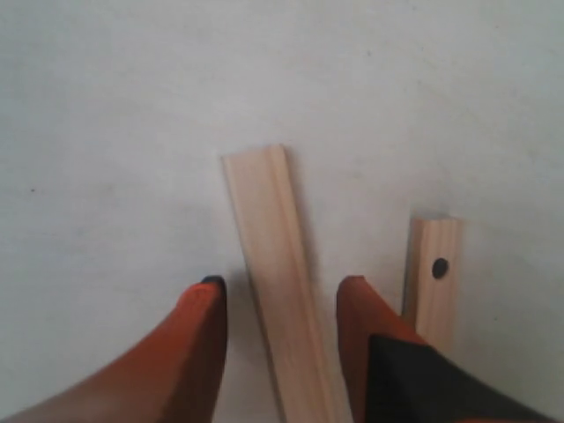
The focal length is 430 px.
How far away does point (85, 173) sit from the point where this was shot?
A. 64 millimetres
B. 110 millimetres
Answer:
B
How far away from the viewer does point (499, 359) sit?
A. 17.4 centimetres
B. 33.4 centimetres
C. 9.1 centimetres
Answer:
A
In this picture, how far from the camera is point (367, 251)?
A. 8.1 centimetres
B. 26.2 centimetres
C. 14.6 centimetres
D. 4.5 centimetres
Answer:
C
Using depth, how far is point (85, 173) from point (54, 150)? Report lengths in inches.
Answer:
0.3 inches
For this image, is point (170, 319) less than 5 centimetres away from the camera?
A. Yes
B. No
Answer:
B
